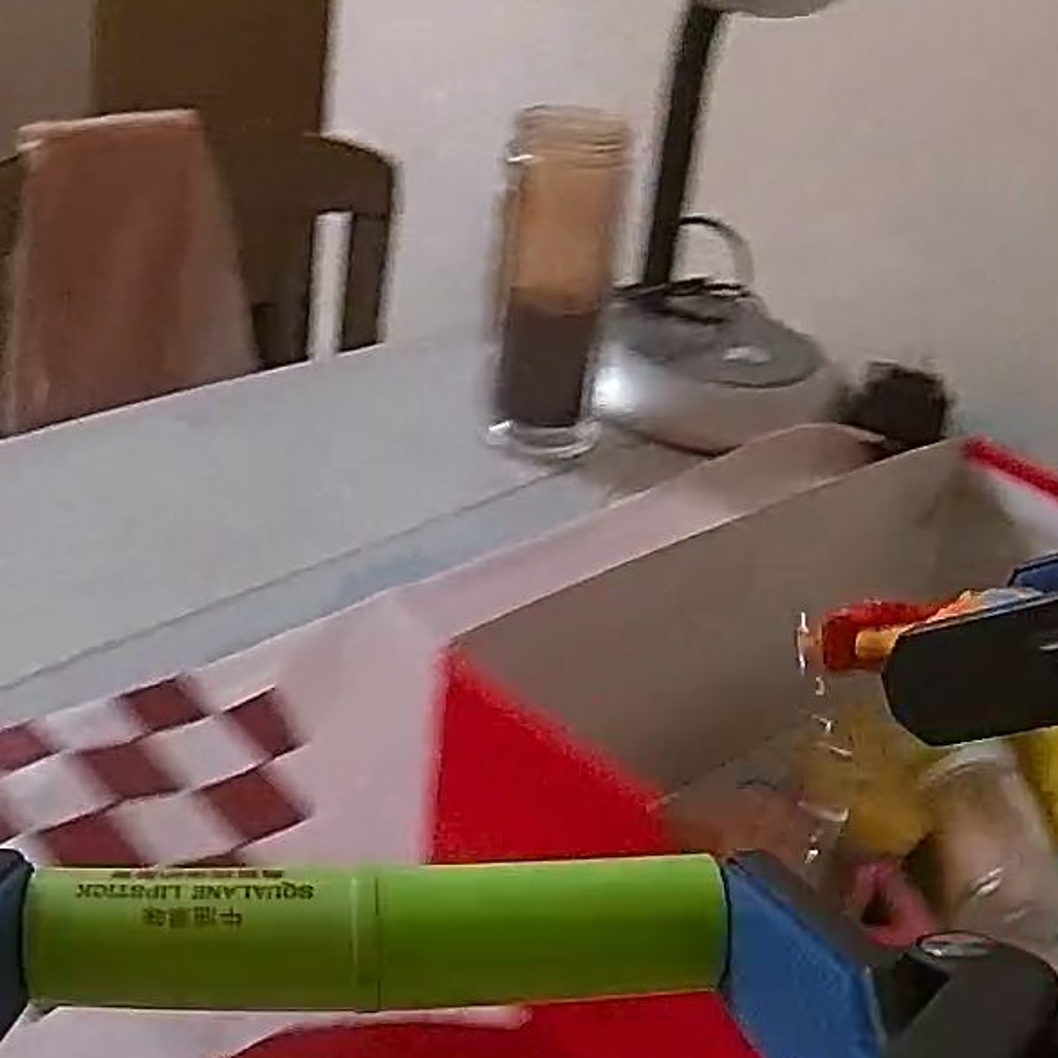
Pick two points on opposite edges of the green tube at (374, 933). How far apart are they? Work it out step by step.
Actual size ≈ 1.5 cm
Edges: (374, 869), (376, 1008)
Size in the image = √((376 − 374)² + (1008 − 869)²) = 139 px
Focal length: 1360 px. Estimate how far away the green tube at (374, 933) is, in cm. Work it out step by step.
Distance = focal length × actual size / size in the image = 1360 × 1.5 / 139 = 14.7 cm
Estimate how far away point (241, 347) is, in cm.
117.4
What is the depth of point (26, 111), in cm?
212.5
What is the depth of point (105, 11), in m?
2.130
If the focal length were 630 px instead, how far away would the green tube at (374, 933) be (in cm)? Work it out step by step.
Distance = focal length × actual size / size in the image = 630 × 1.5 / 139 = 6.8 cm
